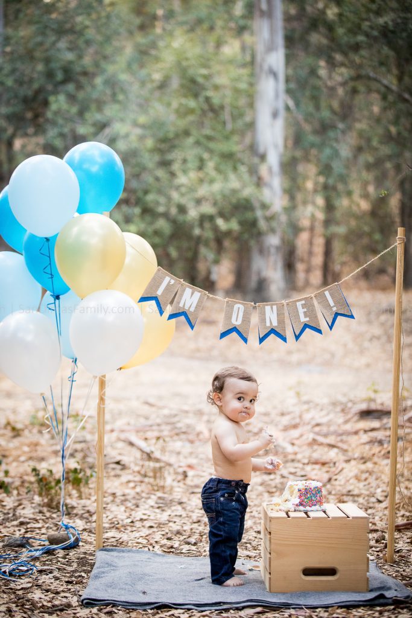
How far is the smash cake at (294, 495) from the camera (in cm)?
347.7
